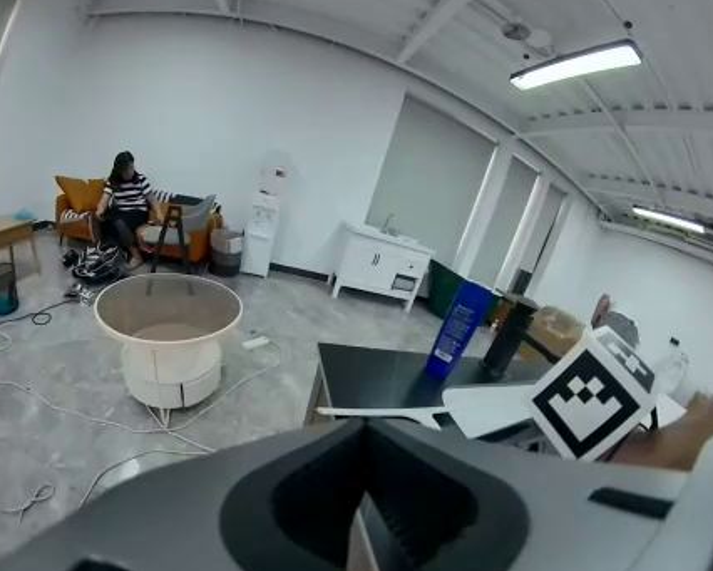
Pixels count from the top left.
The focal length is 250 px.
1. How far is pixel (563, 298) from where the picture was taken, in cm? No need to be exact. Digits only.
412
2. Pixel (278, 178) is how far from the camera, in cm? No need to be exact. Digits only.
229
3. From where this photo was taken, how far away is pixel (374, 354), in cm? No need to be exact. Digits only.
42
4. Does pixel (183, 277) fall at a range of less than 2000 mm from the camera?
Yes
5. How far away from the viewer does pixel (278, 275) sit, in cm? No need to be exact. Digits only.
270
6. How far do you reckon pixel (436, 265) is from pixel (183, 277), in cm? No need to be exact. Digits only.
257
